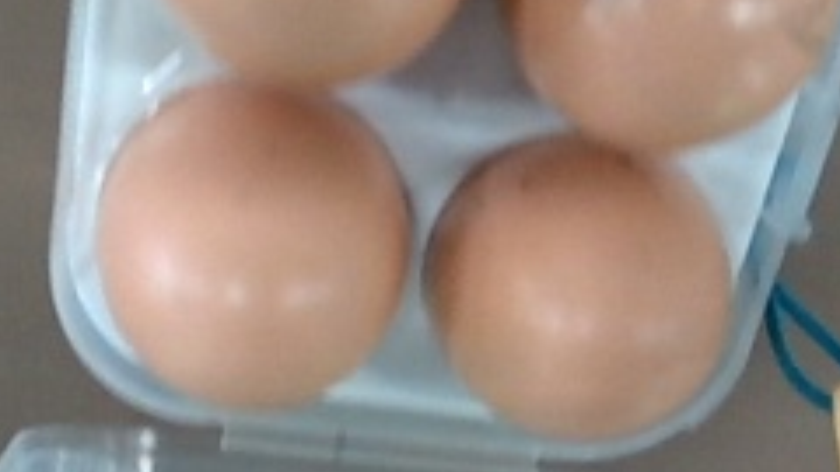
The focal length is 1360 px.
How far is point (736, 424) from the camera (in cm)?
24.8
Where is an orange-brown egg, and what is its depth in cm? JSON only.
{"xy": [579, 263], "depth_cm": 17.5}
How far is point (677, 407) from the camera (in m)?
0.185
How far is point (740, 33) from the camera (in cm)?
15.7
